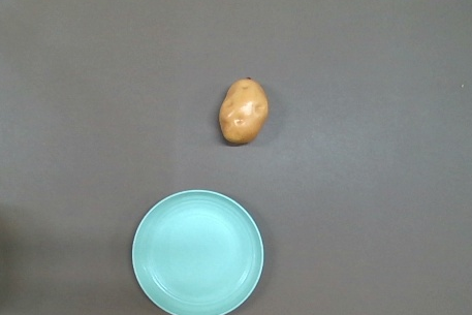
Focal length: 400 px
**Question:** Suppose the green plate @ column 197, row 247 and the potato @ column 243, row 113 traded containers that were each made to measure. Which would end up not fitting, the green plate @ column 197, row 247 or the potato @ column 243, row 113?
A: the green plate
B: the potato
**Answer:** A

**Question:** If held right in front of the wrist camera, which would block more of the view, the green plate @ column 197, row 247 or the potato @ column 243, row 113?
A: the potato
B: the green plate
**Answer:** B

